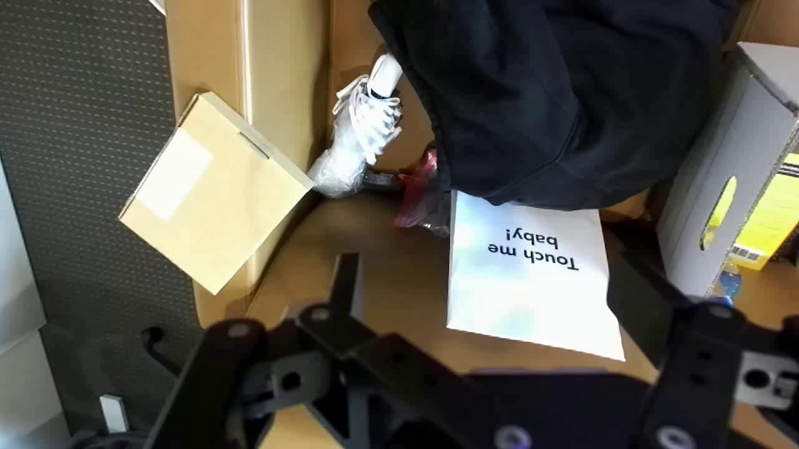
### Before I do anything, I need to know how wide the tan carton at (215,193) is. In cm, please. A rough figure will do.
about 16 centimeters

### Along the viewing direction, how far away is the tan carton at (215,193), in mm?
about 563 millimeters

